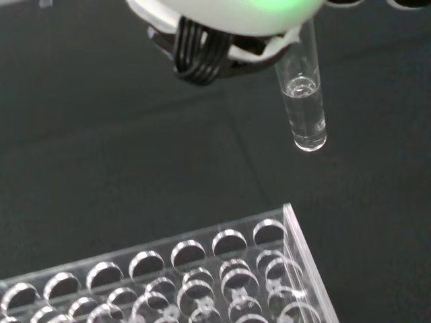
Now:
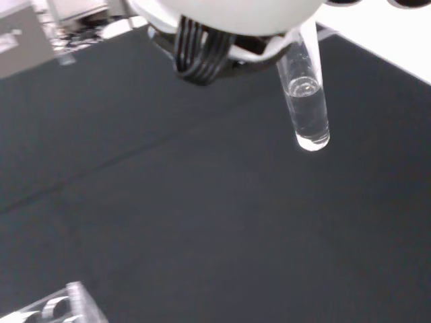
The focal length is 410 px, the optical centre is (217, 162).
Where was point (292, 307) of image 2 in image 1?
out of view
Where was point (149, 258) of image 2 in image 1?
[346, 205]
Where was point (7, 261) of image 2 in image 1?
[166, 171]
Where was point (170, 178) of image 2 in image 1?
[367, 112]
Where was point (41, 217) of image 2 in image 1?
[204, 130]
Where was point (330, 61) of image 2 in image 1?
out of view
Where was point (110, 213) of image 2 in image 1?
[288, 140]
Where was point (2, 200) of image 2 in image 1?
[159, 104]
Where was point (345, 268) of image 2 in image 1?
out of view
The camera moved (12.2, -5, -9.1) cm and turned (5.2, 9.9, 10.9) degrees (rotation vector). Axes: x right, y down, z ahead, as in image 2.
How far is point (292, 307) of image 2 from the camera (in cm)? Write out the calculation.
Same point in image 1: out of view, so can't triangulate
Estimated depth ≈ 37.5 cm
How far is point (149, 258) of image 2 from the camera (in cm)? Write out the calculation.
Same point in image 1: (346, 205)
Lens distortion: small
With the camera's turn undone = (346, 205) rotated by (-5.2, -9.9, -10.9) degrees = (282, 222)
Parallax in x = 282 - 149 = 133 px
Pixels from centre = 282 - 217 = 65 px
Depth = (focal length · move right - pixels from centre · move ahead) / parallax = (410 · 12.2 - 65 · (-9.1)) / 133 = (5002 - (-591.5)) / 133 = 5593.5 / 133 = 42.1 cm
